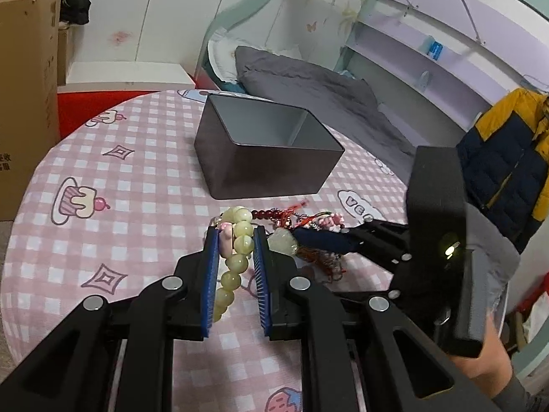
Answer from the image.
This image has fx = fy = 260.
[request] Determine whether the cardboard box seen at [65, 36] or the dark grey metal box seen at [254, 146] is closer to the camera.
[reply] the dark grey metal box
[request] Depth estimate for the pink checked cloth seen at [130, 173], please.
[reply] 23.9 centimeters
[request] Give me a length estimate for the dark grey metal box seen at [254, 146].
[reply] 16.7 centimeters
